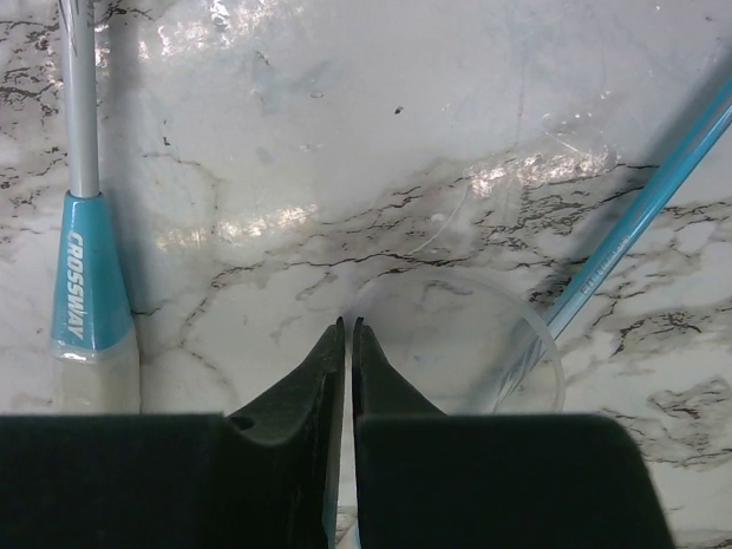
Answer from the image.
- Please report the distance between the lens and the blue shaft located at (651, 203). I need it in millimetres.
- 120 mm
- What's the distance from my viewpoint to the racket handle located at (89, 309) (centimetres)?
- 13.4 cm
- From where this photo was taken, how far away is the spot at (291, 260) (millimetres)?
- 143 mm
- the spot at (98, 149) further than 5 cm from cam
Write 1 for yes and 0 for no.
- 1
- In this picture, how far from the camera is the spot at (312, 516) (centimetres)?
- 7.0 cm
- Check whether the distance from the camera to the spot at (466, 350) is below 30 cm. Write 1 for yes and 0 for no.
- 1
